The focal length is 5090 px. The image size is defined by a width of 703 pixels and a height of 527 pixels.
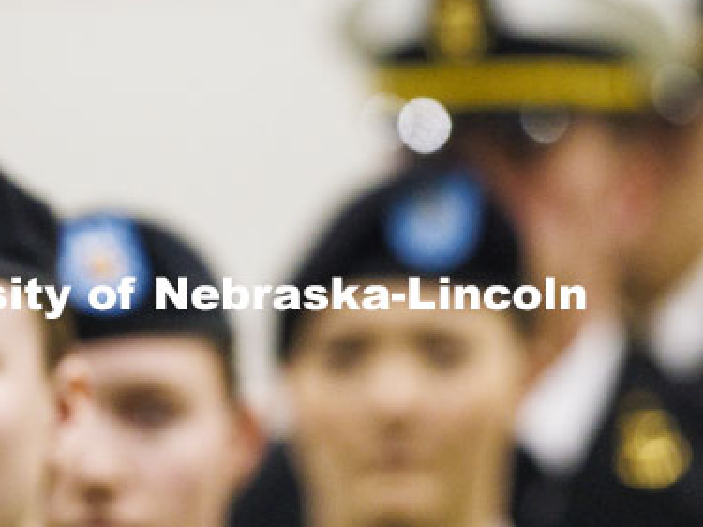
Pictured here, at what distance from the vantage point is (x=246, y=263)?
42.7 feet

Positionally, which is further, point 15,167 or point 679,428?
point 679,428

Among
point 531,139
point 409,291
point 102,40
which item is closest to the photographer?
point 409,291

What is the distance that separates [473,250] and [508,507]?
4.47ft

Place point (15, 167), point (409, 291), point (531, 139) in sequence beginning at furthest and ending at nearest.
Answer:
point (531, 139)
point (409, 291)
point (15, 167)

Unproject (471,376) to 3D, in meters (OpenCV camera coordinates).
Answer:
(0.18, 0.17, 7.61)

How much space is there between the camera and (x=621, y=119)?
9893 millimetres

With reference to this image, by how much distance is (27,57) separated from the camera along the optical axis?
9.41 meters

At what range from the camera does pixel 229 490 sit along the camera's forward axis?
8137 millimetres

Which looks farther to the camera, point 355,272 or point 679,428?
point 679,428

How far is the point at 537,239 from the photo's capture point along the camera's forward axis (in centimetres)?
891

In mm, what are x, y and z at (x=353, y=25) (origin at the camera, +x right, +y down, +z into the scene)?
(4, -479, 10252)

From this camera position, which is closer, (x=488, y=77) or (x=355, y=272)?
(x=355, y=272)

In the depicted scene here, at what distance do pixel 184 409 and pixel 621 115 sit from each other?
280 centimetres

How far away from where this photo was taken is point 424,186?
318 inches

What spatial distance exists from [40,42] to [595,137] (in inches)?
45.8

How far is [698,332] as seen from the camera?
10.5m

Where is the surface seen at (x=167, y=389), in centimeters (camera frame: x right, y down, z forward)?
(-26, 18, 720)

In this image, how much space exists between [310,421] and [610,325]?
1983mm

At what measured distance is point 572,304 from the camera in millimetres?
9277

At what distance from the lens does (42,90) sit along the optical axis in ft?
28.2

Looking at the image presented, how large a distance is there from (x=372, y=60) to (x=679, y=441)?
3.64ft

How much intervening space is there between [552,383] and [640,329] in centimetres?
83
